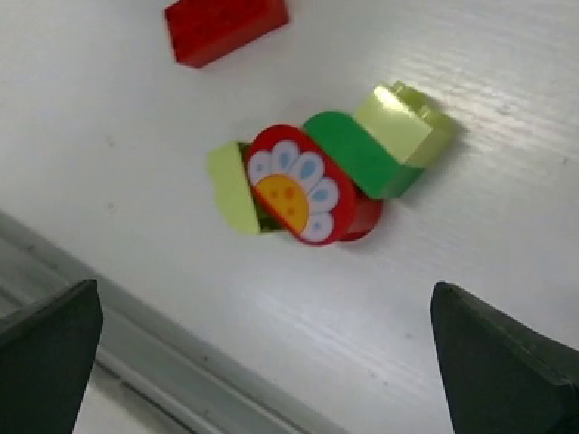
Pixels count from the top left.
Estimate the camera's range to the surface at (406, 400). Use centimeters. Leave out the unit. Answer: 27.0
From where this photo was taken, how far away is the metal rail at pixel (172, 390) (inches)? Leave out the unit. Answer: 13.9
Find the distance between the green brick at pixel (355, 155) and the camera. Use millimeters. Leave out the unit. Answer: 245
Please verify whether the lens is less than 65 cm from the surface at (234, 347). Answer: yes
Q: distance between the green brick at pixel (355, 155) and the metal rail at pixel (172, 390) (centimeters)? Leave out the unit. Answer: 19.8
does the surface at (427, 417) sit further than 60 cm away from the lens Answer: no
